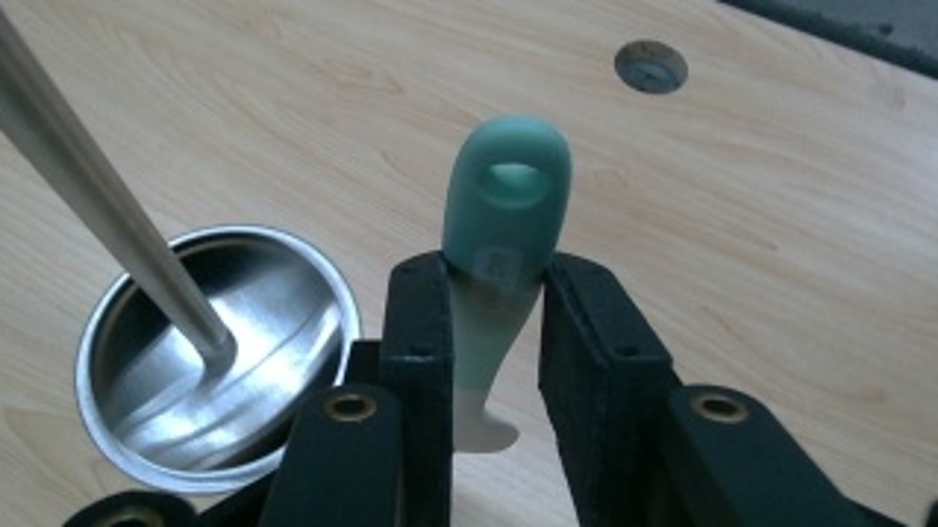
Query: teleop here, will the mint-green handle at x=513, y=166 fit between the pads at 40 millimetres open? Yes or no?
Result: yes
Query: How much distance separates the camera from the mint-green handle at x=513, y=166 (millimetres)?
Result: 93 millimetres
